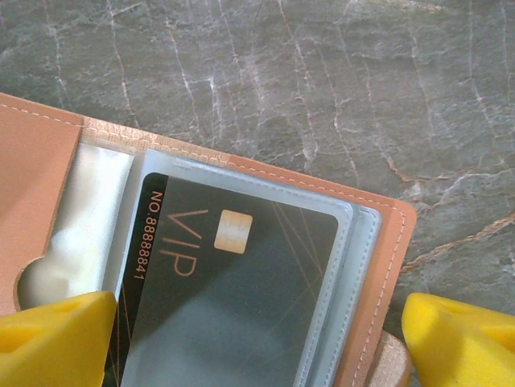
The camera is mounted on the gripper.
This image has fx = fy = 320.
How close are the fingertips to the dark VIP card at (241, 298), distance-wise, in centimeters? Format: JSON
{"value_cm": 0.7}
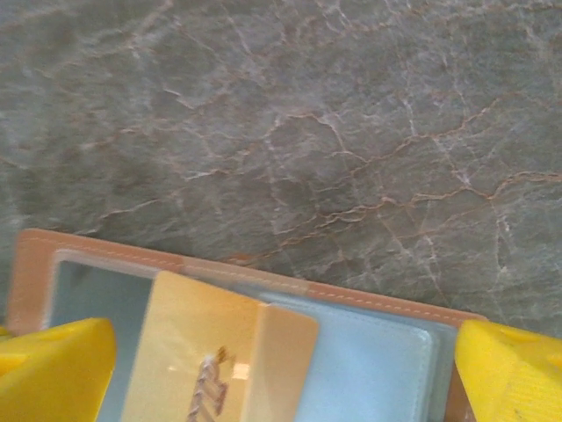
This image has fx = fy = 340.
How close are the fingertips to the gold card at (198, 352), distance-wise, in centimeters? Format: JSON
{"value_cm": 3.4}
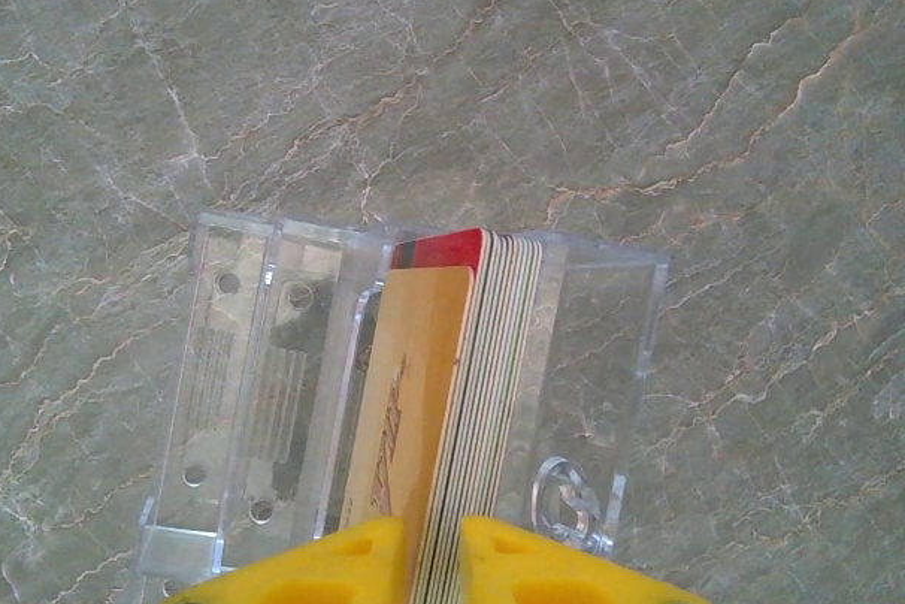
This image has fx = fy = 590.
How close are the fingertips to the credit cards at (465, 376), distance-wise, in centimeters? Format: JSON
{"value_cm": 2.7}
